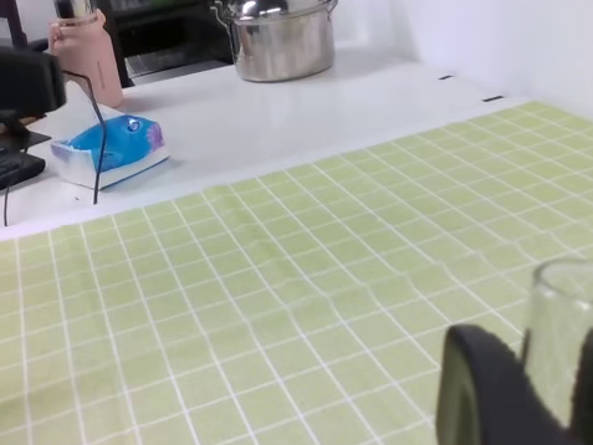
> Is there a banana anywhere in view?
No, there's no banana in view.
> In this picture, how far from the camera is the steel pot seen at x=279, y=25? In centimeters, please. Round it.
Seen from the camera, the steel pot seen at x=279, y=25 lies at a depth of 142 centimetres.
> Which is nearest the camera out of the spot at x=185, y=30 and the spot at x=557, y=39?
Depth-wise, of the spot at x=185, y=30 and the spot at x=557, y=39, the nearer is the spot at x=557, y=39.
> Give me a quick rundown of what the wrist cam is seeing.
A white surface is partly covered by a green cloth with a white grid pattern. Toward the back there are a shiny metal pot, a soft packet, a pink bottle and some dark items. Blurry dark and clear parts show up close at the lower right.
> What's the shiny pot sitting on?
the white surface
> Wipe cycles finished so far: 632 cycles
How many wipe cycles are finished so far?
632 cycles
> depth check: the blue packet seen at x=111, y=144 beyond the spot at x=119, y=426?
Yes.
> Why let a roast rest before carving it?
Resting helps the meat hold onto its juices when it's cut.
